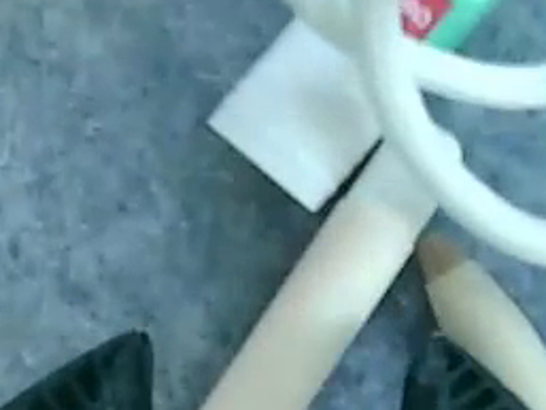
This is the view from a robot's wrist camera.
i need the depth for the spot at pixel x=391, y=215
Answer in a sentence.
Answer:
Seen from the camera, the spot at pixel x=391, y=215 lies at a depth of 126 millimeters.
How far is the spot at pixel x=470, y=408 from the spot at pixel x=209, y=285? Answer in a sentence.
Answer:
From the spot at pixel x=470, y=408 to the spot at pixel x=209, y=285 it is 43 millimeters.
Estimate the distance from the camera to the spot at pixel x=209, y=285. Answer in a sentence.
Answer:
The z-distance from the camera to the spot at pixel x=209, y=285 is 138 millimeters.
